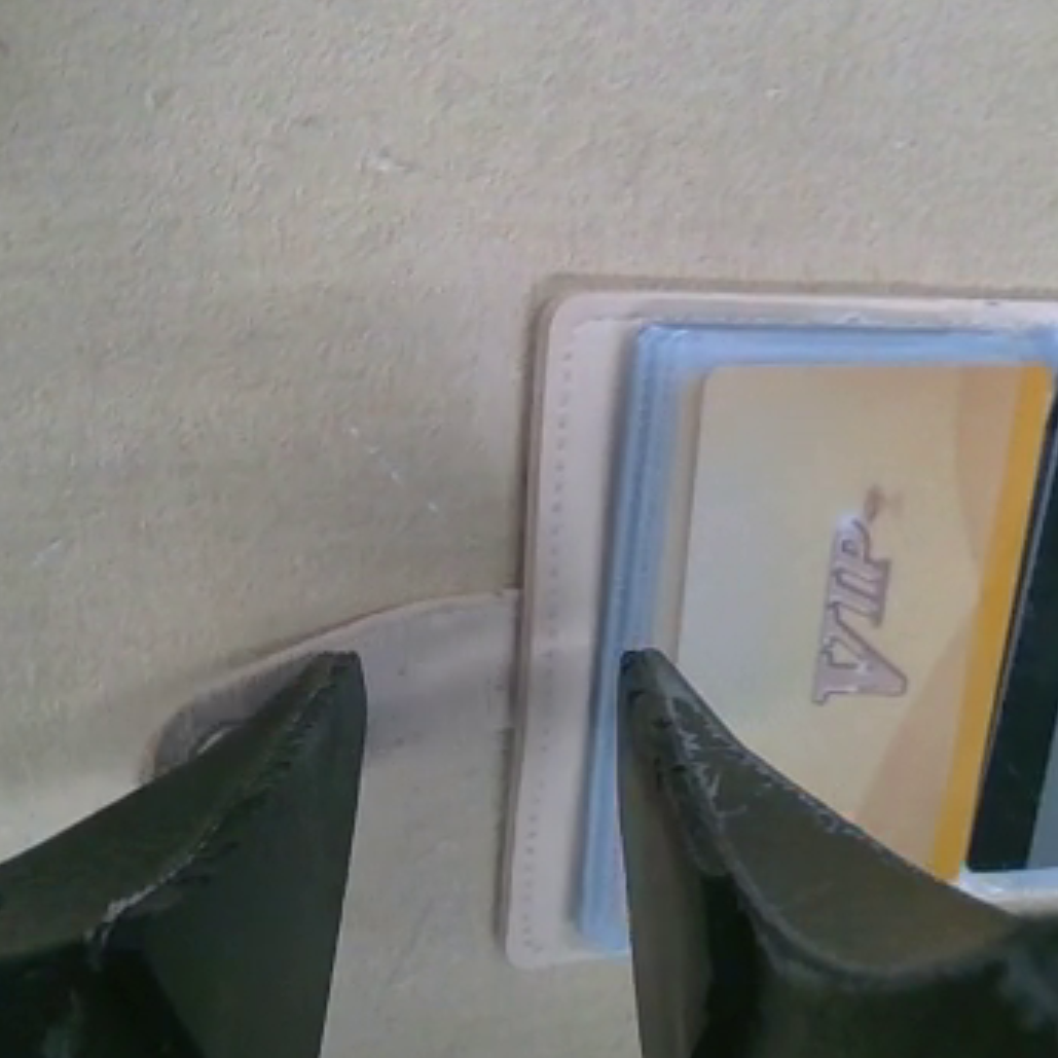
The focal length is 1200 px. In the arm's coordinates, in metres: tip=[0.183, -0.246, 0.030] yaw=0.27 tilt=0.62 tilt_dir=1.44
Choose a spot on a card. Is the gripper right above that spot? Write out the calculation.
Card: pixel (859, 495)
Spot straight below the gripper: (457, 622)
Error right in the picture ≈ 0.057 m
Error up in the picture ≈ 0.016 m
Picture right, in the arm's axes = (cos(yaw), sin(yaw)) = (cos(0.27), sin(0.27)) = (0.964, 0.267)
Picture up, in the arm's axes = (-sin(yaw), cos(yaw)) = (-0.267, 0.964)
Move = error right × picture right + error up × picture up = 0.057 × (0.964, 0.267) + 0.016 × (-0.267, 0.964) = (0.051, 0.031) m
Target = tip + move = (0.183, -0.246) + (0.051, 0.031) = (0.234, -0.215) m
Length of the move = √(0.051² + 0.031²) = 0.060 m
Lined up (within 0.02 m)? 0.060 ≥ 0.02, so no
